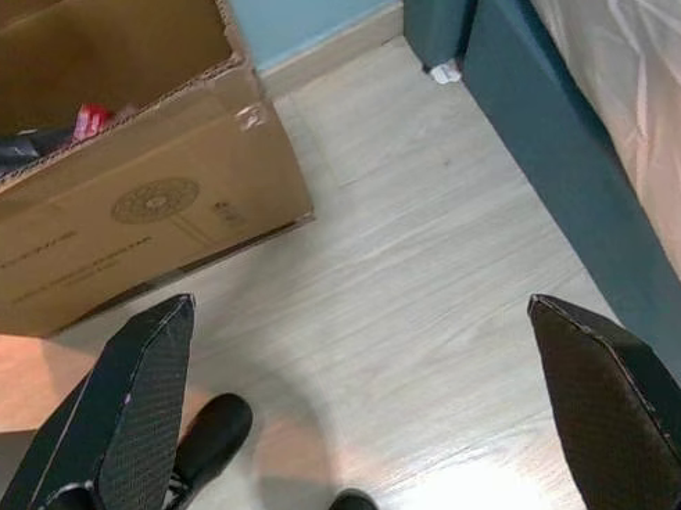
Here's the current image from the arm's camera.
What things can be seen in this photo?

A cardboard box, a wood-look floor, a blue wall, dark shoes, a blue piece of furniture with plastic-like sheeting by it, and two black gripper fingers.

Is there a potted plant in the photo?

No, there isn't.

Give the 3D distance separating the pale wood floor located at (426, 262) and the point at (60, 14). Reply in plain English.

Looks like 18.2in.

How far does the point at (336, 480) lie from the point of view of this shot? Reply in plain English.

About 25.4in from the camera.

Is it the pale wood floor located at (426, 262) or the brown cardboard box located at (81, 191) that's farther from the camera? Reply in plain English.

That would be the pale wood floor.

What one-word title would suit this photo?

Indoors

